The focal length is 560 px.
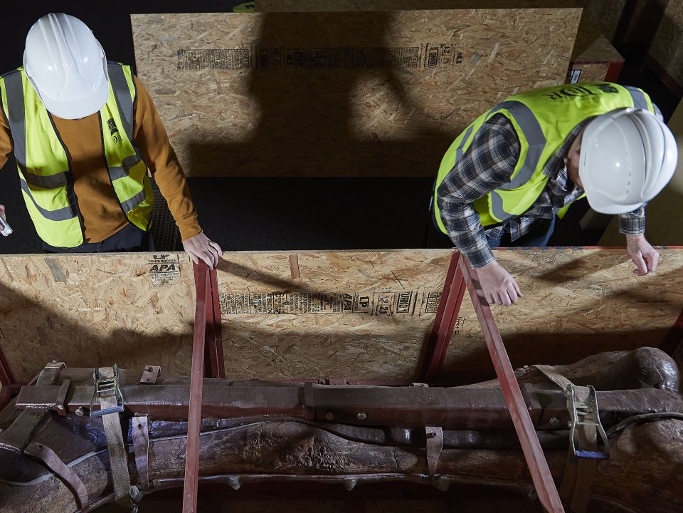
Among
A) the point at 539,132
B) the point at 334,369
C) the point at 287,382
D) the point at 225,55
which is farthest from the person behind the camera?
the point at 225,55

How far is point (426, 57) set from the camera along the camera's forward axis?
162 inches

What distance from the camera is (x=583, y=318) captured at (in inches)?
115

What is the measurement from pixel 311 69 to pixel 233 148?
3.13ft

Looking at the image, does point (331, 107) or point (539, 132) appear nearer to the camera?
point (539, 132)

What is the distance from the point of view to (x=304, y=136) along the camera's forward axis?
181 inches

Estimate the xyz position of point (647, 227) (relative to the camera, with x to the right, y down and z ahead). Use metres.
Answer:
(2.20, -0.21, 3.92)

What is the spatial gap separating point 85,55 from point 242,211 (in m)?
2.52

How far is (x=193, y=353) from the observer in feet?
7.19

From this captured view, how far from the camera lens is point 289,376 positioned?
10.5ft

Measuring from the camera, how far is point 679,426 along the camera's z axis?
2.13 m

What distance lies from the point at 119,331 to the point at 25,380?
2.02 ft

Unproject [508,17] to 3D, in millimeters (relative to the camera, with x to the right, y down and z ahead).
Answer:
(1188, -1697, 3921)

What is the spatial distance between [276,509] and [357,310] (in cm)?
101

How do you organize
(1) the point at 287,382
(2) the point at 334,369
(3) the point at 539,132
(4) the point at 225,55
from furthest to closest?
(4) the point at 225,55 > (2) the point at 334,369 > (1) the point at 287,382 > (3) the point at 539,132

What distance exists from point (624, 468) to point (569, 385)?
0.37 meters

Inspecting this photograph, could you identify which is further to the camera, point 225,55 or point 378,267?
point 225,55

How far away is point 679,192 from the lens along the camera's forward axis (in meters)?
3.58

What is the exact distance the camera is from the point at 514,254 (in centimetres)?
255

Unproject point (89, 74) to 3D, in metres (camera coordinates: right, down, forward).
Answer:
(-0.93, -0.67, 2.11)

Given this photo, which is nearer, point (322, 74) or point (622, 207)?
point (622, 207)

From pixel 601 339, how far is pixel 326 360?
1.52m

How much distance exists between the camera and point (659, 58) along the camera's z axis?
582cm
